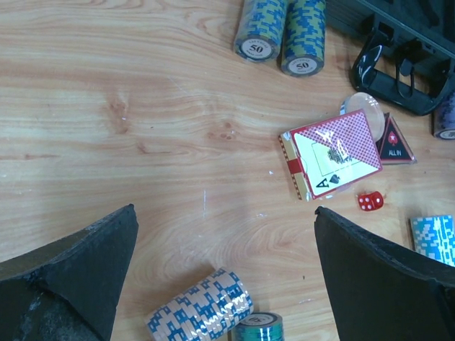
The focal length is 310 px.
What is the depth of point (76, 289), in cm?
8.8
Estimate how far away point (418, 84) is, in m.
0.401
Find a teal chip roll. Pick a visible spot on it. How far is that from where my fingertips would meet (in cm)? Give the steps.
Where the fingertips would meet: at (225, 212), depth ~ 14.9 cm
Teal chip roll: at (257, 43), depth ~ 26.9 cm
Ahead = object depth - fingertip depth = 26.9 - 14.9 = 12.0 cm
Right of the fingertips ~ 2.7 cm
Down from the fingertips ~ -13.2 cm
Distance = sqrt(ahead**2 + right**2 + down**2) = sqrt(12.0**2 + 2.7**2 + (-13.2)**2) = 18.0 cm
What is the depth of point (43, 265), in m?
0.077
